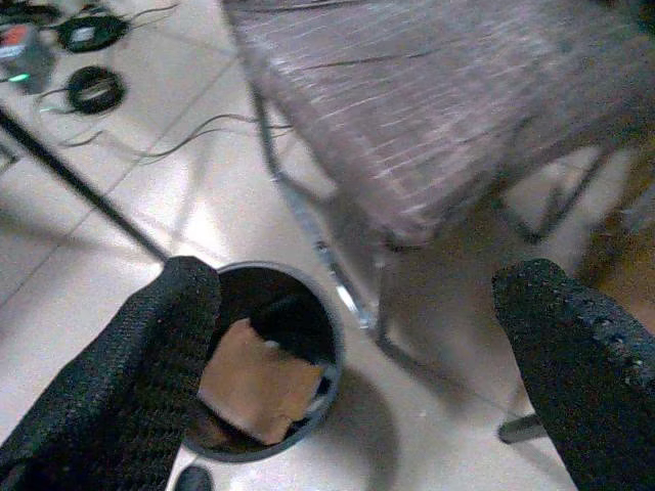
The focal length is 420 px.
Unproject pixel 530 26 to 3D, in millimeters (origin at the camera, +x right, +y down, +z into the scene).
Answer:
(212, -224, 431)

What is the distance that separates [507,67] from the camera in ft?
1.332

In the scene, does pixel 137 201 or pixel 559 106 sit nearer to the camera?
pixel 559 106

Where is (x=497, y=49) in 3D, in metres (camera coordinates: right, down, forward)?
(0.173, -0.195, 0.421)

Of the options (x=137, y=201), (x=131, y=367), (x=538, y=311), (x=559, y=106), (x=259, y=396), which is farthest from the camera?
(x=137, y=201)

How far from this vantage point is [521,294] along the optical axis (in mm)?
91

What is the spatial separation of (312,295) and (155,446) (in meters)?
0.456

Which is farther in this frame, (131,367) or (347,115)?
(347,115)

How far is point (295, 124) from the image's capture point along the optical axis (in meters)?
0.440

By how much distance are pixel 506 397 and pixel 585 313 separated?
67.2 cm

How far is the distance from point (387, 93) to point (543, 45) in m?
0.165

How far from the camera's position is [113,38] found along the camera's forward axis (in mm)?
1210

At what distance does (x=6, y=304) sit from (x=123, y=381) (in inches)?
39.92

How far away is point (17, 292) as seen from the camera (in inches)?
33.71

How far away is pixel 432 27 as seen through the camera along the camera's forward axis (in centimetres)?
45.6

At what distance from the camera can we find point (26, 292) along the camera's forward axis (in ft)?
2.802

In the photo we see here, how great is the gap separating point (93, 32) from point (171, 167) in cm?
61.6

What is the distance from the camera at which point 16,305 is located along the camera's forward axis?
33.18 inches

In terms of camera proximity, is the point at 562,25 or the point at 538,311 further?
the point at 562,25

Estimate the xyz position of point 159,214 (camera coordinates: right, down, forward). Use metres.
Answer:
(-0.367, -0.057, 0.898)

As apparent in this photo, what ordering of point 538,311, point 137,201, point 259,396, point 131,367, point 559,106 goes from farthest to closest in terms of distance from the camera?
point 137,201 → point 259,396 → point 559,106 → point 538,311 → point 131,367

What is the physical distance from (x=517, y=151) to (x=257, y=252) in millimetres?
555

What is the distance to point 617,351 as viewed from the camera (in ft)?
0.206
